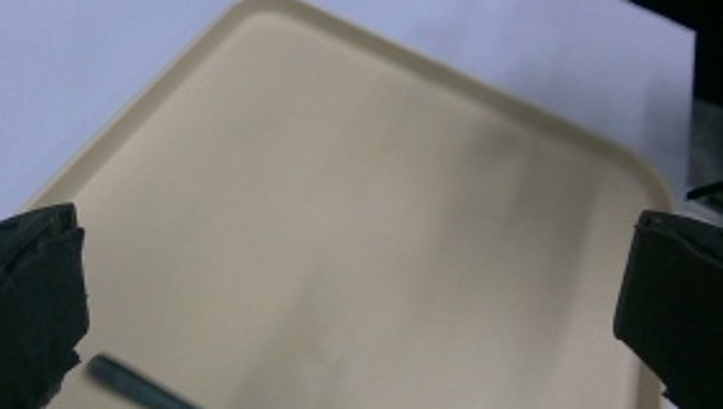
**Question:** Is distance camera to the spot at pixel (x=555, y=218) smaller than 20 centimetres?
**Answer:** No

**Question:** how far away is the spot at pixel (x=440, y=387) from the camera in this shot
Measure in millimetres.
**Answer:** Approx. 229 millimetres

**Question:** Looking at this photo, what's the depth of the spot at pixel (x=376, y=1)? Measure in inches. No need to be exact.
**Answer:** Approx. 15 inches

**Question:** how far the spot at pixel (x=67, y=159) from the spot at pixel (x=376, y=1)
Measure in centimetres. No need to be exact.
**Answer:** Approx. 23 centimetres

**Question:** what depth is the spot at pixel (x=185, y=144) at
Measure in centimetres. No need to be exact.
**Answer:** Approx. 26 centimetres

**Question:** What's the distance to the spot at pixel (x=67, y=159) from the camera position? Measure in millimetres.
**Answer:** Approx. 242 millimetres

